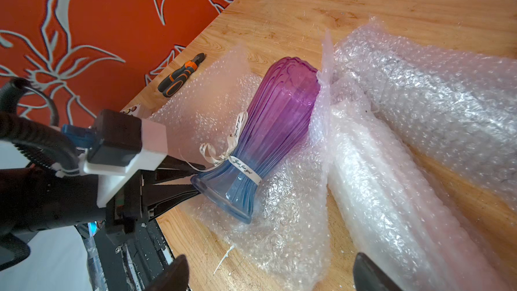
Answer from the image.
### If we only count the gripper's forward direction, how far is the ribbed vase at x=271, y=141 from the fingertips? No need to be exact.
About 17 cm.

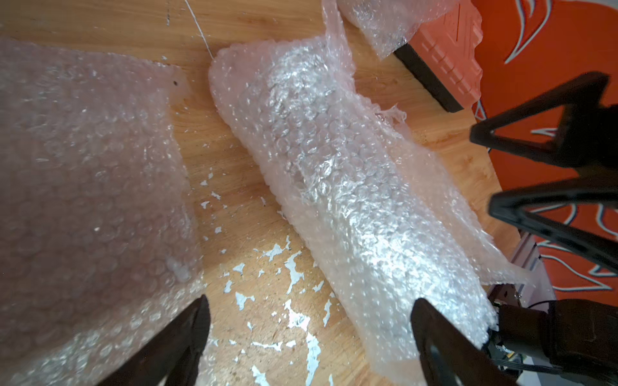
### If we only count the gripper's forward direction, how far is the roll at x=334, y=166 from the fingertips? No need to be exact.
About 7 cm.

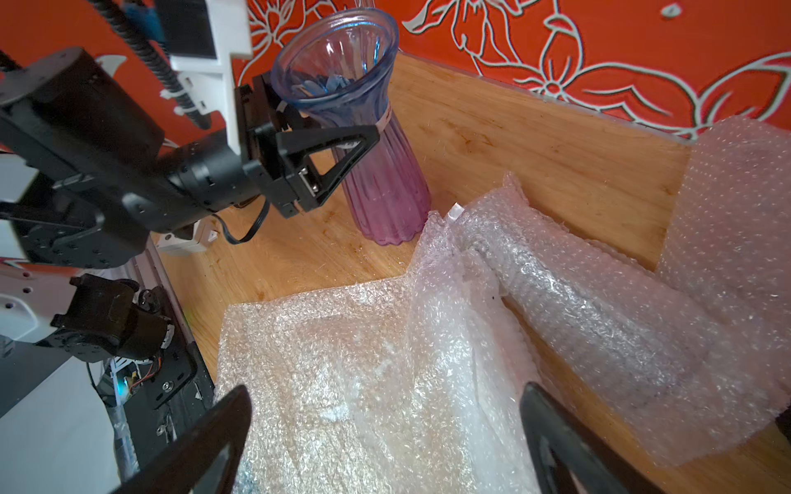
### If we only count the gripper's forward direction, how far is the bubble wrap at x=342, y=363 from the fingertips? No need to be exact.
About 20 cm.

